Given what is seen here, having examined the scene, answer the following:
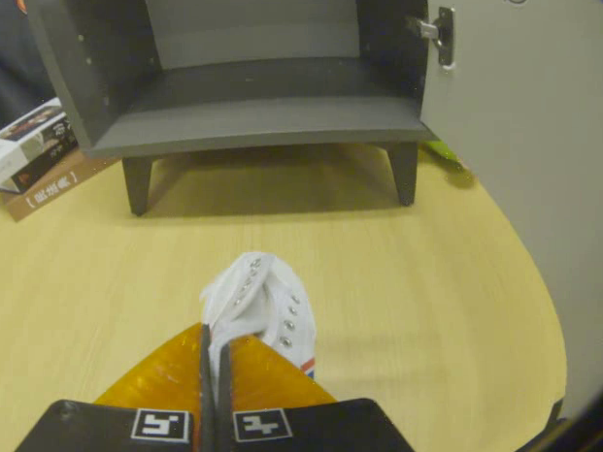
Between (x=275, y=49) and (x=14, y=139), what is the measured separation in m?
0.49

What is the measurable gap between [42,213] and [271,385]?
0.48 m

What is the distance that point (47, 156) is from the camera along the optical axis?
373 millimetres

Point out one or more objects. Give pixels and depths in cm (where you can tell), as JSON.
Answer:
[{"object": "brown book", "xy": [51, 190], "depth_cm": 38.6}, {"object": "grey shoe cabinet", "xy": [248, 125], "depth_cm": 29.7}, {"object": "wooden floor", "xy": [44, 275], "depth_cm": 28.7}, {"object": "white lace-up shoe", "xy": [260, 306]}]

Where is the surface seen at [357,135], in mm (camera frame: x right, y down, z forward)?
(59, -98, 297)

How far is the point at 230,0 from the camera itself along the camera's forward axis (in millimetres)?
412

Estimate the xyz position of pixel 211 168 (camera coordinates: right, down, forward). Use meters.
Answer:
(-0.133, -0.100, 0.457)

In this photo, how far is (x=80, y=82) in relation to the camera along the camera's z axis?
0.24 metres

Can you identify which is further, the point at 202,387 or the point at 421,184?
the point at 421,184

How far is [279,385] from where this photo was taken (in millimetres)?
98

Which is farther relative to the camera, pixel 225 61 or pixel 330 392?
pixel 225 61

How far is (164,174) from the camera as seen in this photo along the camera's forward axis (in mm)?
444

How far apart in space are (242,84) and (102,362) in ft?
1.39

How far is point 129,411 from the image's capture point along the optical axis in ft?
0.20

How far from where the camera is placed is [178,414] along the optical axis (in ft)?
0.22

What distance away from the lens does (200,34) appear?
0.45 meters

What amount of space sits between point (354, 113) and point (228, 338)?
0.29m

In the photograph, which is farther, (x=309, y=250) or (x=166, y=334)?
(x=309, y=250)
